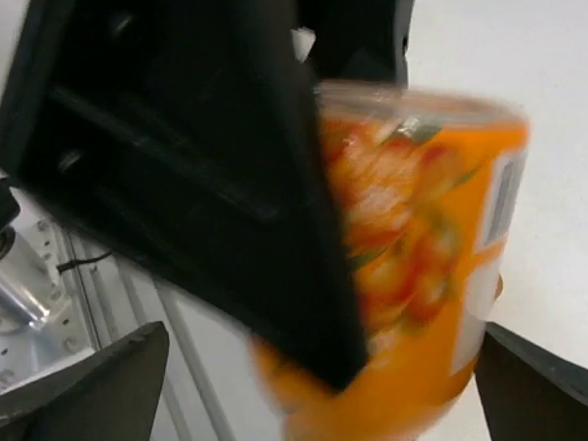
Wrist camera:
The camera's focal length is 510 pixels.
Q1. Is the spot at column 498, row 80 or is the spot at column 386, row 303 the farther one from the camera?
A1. spot at column 498, row 80

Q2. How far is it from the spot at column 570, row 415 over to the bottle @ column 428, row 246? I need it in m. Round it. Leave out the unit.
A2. 0.04

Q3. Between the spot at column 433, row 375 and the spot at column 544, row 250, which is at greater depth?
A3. spot at column 544, row 250

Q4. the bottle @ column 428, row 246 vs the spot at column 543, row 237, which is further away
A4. spot at column 543, row 237

